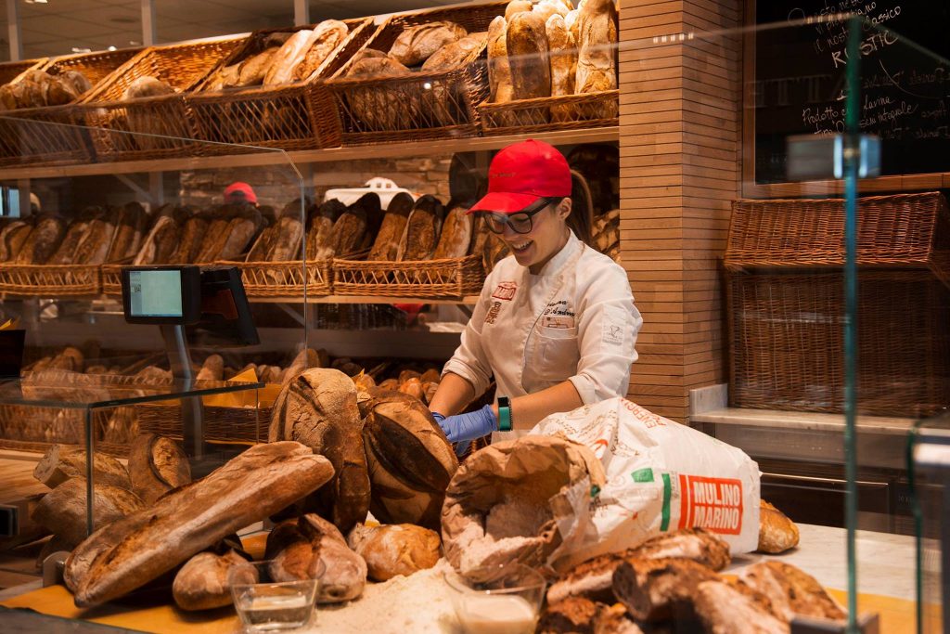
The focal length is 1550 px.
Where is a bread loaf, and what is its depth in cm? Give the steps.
Location: (191, 520)
Edge pixels: (68, 585), (318, 456)
Span in pixels = √((318 − 68)² + (585 − 456)²) = 281 px
Real span ≈ 46.1 cm
Distance = focal length × real span / span in pixels = 1550 × 46.1 / 281 = 254.3 cm
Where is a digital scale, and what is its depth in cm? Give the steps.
Location: (194, 314)
Edge pixels: (179, 266), (203, 457)
Span in pixels = √((203 − 179)² + (457 − 266)²) = 193 px
Real span ≈ 52.6 cm
Distance = focal length × real span / span in pixels = 1550 × 52.6 / 193 = 422.4 cm
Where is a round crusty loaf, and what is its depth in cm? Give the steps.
Location: (327, 436)
Edge pixels: (306, 369), (352, 525)
Span in pixels = √((352 − 306)² + (525 − 369)²) = 163 px
Real span ≈ 28.2 cm
Distance = focal length × real span / span in pixels = 1550 × 28.2 / 163 = 268.2 cm
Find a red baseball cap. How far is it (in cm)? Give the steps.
Location: (524, 176)
Edge pixels: (468, 210), (564, 158)
Span in pixels = √((564 − 468)² + (210 − 158)²) = 109 px
Real span ≈ 24.2 cm
Distance = focal length × real span / span in pixels = 1550 × 24.2 / 109 = 344.1 cm
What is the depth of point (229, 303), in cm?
433.7
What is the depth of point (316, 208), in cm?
511.8
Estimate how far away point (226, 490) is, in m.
2.541
